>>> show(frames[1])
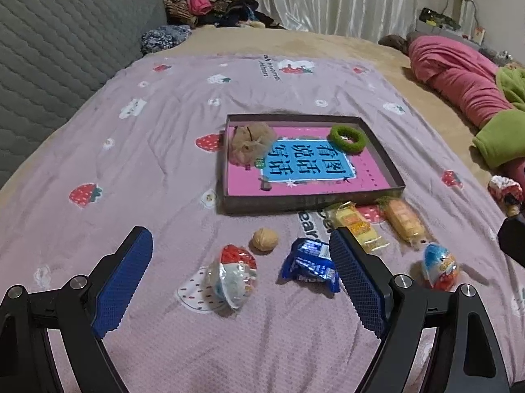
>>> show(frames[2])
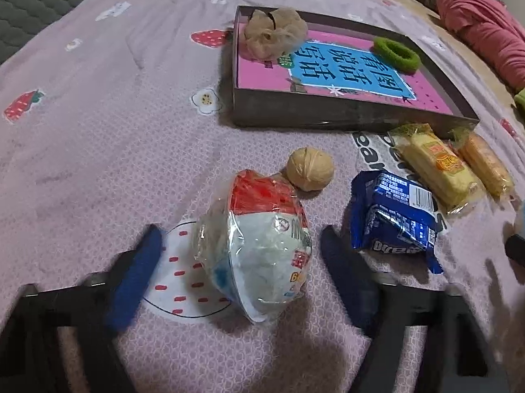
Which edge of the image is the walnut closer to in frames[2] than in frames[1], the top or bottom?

Top.

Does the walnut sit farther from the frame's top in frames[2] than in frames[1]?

No.

